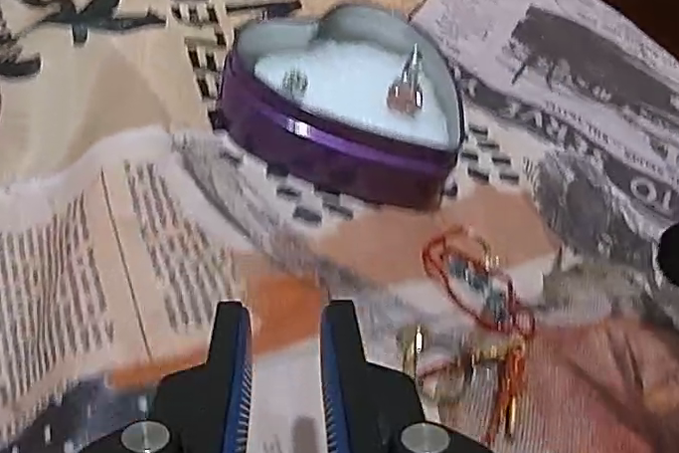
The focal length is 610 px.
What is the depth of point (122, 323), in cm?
17.4
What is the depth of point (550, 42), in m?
0.353
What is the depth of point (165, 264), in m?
0.189
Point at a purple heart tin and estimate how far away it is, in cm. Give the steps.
Position in the image: (324, 148)
Edge pixels: (225, 65), (464, 127)
Apparent size = sqrt((464 - 225)^2 + (127 - 65)^2) = 247 px
Actual size ≈ 9.5 cm
Distance from the camera = focal length * actual size / apparent size = 610 * 9.5 / 247 = 23.5 cm
